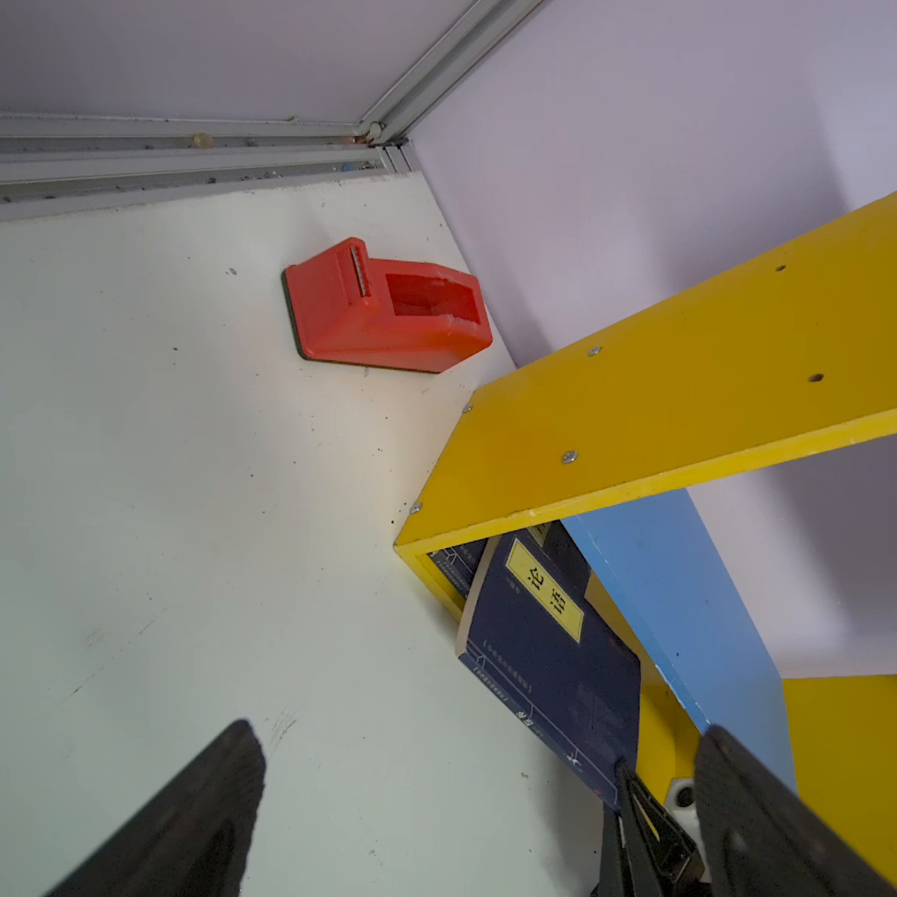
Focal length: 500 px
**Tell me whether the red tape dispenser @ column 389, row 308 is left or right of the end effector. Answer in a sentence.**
In this image, the red tape dispenser @ column 389, row 308 sits on the gripper's left.

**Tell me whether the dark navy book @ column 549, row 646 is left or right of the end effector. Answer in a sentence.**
In this image, the dark navy book @ column 549, row 646 sits on the gripper's right.

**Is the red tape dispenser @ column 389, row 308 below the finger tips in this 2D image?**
No.

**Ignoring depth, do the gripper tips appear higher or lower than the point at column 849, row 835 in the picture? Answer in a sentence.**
In the picture, the gripper tips appear higher than the point at column 849, row 835.

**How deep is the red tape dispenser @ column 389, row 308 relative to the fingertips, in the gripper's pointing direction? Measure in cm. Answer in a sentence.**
In the gripper's forward direction, the gap from the tips to the red tape dispenser @ column 389, row 308 measures 29.8 cm.

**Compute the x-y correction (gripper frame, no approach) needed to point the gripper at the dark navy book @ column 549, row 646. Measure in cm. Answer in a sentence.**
The in-plane displacement from the gripper axis to the dark navy book @ column 549, row 646 amounts to 5.5 cm to the right and 19.8 cm down.

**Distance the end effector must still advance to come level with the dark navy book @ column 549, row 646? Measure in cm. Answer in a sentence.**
The gripper's remaining advance to be level with the dark navy book @ column 549, row 646 is 21.3 cm.

